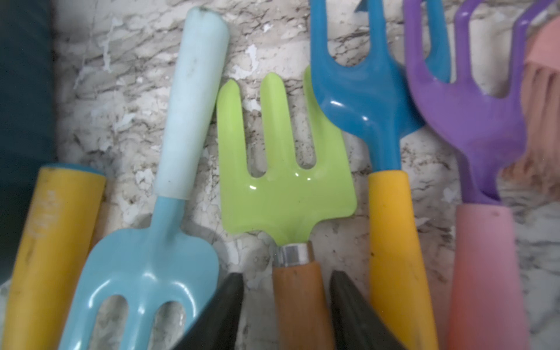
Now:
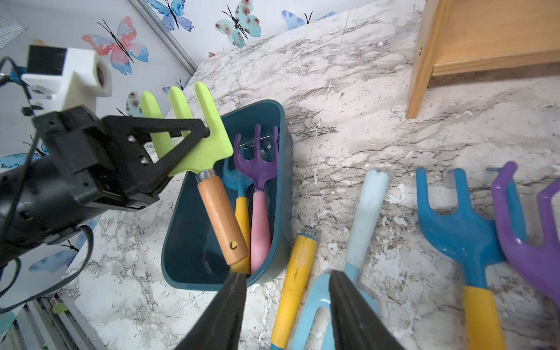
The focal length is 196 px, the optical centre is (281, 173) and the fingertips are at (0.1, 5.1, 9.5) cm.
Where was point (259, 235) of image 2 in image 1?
out of view
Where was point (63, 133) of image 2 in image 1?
out of view
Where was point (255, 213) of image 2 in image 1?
out of view
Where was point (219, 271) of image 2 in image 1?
out of view
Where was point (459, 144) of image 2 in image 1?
out of view
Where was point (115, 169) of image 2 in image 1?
out of view
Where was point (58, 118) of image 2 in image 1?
out of view
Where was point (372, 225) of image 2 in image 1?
[201, 116]
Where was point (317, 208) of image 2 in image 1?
[113, 114]
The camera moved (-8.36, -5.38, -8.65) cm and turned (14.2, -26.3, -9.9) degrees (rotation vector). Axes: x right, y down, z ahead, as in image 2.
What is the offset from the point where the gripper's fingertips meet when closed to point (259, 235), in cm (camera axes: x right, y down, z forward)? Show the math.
In image 1: out of view, so can't triangulate
Estimated depth ≈ 23.5 cm
Right of the camera ≈ -2.6 cm
Down from the camera ≈ 6.9 cm
Offset = (right, down, depth) - fingertips = (-2.6, 6.9, 23.5) - (0.1, 5.1, 9.5) = (-2.7, 1.8, 14.0) cm
If I closed now, would that point be between the fingertips? no
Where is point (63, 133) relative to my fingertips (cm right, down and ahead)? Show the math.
In image 1: out of view, so can't triangulate
Estimated depth ≈ 12.4 cm
Right of the camera = (x - centre x) × depth / focal length = (63 - 281) × 12.4 / 196 = -13.8 cm
Down from the camera = (y - centre y) × depth / focal length = (133 - 173) × 12.4 / 196 = -2.5 cm
Offset = (right, down, depth) - fingertips = (-13.8, -2.5, 12.4) - (0.1, 5.1, 9.5) = (-13.9, -7.6, 2.9) cm
If I closed now, would that point be between the fingertips? no
